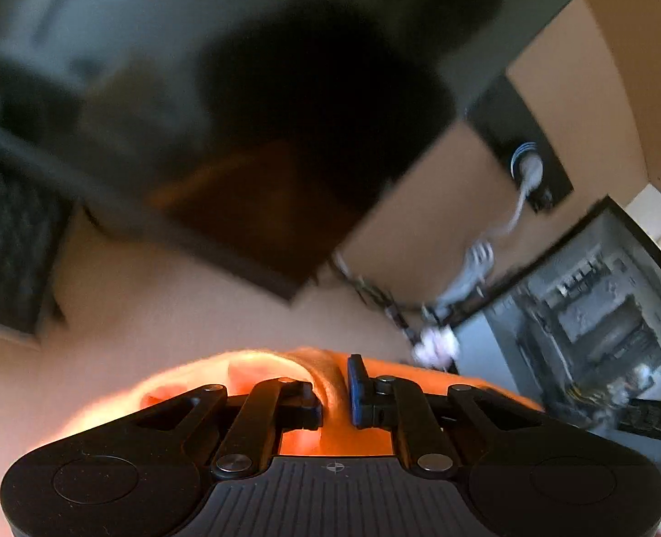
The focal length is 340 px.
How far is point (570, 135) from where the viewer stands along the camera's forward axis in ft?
1.313

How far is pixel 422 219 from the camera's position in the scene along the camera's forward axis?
495 millimetres

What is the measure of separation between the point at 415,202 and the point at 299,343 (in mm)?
256

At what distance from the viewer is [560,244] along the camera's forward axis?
18.30 inches

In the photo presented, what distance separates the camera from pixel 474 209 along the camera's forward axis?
492mm

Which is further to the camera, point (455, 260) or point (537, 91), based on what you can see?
point (455, 260)

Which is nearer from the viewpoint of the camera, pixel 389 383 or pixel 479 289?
pixel 389 383

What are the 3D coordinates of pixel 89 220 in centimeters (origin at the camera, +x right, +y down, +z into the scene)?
(-23.7, -5.0, 27.4)

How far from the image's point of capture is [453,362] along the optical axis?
543 millimetres

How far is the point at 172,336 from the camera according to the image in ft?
0.895

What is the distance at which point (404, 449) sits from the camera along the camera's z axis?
0.064 metres

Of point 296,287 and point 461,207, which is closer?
point 296,287

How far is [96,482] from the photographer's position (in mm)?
44

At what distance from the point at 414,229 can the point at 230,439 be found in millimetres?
476

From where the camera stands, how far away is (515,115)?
38.0cm

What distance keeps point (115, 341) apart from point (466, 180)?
18.52 inches

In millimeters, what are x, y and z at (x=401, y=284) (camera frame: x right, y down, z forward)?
(121, 26, 575)

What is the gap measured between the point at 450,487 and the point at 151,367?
25.6 cm

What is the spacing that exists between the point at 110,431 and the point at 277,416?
1.75 inches

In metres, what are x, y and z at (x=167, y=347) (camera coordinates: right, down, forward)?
(-0.140, 0.066, 0.262)

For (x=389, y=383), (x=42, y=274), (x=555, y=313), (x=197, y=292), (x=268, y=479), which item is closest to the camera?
(x=268, y=479)

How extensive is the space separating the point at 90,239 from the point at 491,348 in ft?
1.870

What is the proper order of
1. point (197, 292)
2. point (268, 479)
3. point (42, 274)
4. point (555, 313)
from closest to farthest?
point (268, 479) → point (42, 274) → point (197, 292) → point (555, 313)
